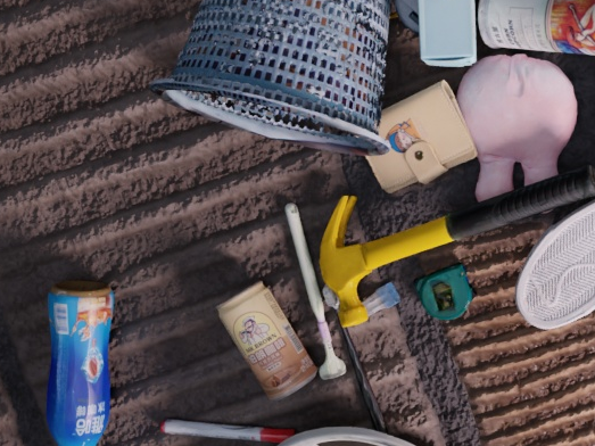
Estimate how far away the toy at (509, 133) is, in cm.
104.1
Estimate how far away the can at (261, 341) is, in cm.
108.6
